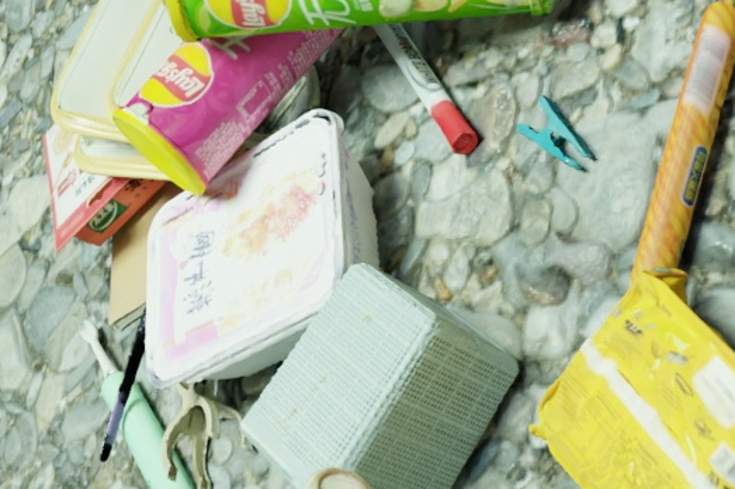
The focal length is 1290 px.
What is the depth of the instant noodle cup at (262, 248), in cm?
79.5
